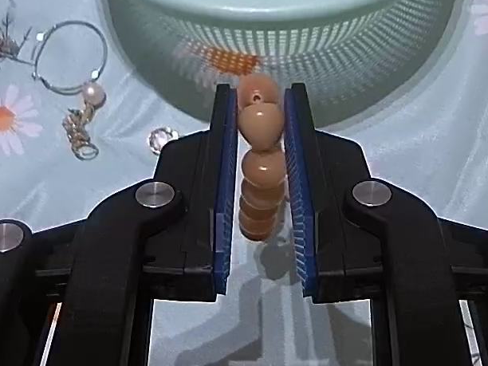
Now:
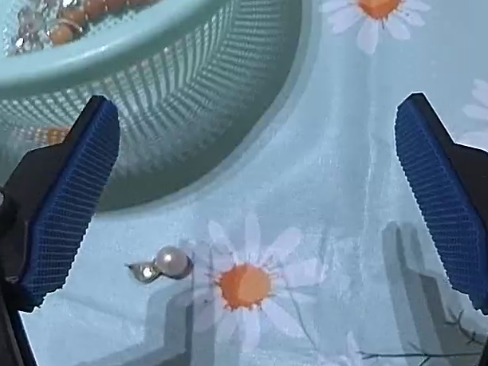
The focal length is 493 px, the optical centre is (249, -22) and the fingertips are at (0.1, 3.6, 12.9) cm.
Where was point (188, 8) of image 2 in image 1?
out of view
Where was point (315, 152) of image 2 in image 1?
[432, 130]
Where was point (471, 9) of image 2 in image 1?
out of view
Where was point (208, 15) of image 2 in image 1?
[386, 4]
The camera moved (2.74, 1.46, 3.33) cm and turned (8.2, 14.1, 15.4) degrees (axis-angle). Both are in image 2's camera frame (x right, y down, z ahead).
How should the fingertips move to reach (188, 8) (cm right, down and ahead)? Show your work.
In image 1: out of view, so can't triangulate
Depth by eye ≈ 14.9 cm
Right of the camera = (x − centre x) × depth ÷ focal length = (188 − 249) × 14.9 ÷ 493 = -1.8 cm
Down from the camera = (y − centre y) × depth ÷ focal length = (8 − (-22)) × 14.9 ÷ 493 = 0.9 cm
Offset = (right, down, depth) − fingertips = (-1.8, 0.9, 14.9) − (0.1, 3.6, 12.9) = (-1.9, -2.7, 2.0) cm
Would the fingertips close on that exact spot? no
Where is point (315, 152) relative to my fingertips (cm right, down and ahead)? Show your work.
In image 1: (432, 130)
Lens distortion: too large to triangulate
Depth by eye ≈ 18.7 cm
Right of the camera ≈ 2.6 cm
Down from the camera ≈ 7.0 cm
Offset = (right, down, depth) − fingertips = (2.6, 7.0, 18.7) − (0.1, 3.6, 12.9) = (2.5, 3.4, 5.8) cm
Would the fingertips close on that exact spot? no
